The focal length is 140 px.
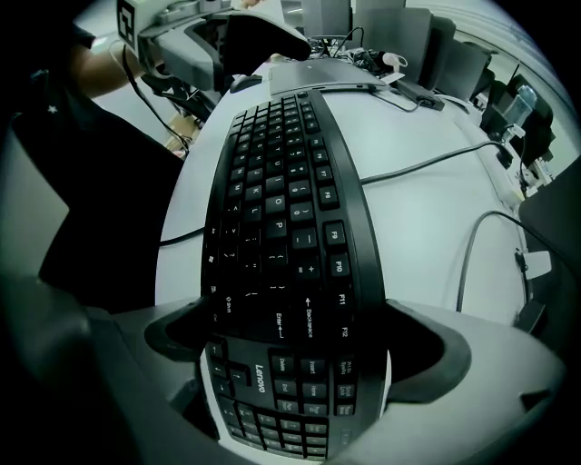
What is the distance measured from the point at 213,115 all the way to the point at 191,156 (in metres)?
0.163

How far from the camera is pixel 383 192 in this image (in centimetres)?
12.5

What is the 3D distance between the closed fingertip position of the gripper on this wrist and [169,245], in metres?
0.173

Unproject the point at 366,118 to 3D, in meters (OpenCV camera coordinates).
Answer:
(0.119, -0.184, 0.167)

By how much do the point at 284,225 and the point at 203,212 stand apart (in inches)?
4.58

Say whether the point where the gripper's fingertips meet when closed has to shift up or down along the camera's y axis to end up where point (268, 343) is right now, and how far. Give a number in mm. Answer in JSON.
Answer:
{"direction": "down", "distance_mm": 36}

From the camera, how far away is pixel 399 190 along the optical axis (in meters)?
0.123

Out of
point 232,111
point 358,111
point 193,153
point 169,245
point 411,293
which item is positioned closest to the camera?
point 411,293

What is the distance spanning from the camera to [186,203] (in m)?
0.169

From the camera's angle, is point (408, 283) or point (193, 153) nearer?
point (408, 283)

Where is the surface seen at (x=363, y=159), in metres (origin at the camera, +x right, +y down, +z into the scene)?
(0.085, -0.087, 0.142)

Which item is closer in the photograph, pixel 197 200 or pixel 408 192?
pixel 408 192

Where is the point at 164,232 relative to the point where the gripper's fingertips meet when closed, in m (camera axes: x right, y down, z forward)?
(-0.183, -0.052, 0.055)

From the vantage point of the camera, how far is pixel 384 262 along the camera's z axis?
10.6 cm

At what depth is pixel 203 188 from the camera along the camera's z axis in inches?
6.74

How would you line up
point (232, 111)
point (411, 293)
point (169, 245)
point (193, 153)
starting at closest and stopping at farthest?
point (411, 293) < point (169, 245) < point (193, 153) < point (232, 111)

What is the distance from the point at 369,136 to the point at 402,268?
0.173 meters

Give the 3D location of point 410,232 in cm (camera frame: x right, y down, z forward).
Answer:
(11.4, 0.0, 10.9)

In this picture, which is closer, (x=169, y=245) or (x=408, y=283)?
(x=408, y=283)

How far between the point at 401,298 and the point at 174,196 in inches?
12.73

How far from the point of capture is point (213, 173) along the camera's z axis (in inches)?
6.96

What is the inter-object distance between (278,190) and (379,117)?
8.74 inches

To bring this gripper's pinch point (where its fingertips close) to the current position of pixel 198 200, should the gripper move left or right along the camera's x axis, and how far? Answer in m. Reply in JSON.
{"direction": "left", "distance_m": 0.123}

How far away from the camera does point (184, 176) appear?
0.193 m

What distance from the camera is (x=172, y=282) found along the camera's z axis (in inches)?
5.29

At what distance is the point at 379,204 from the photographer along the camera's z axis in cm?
12.2
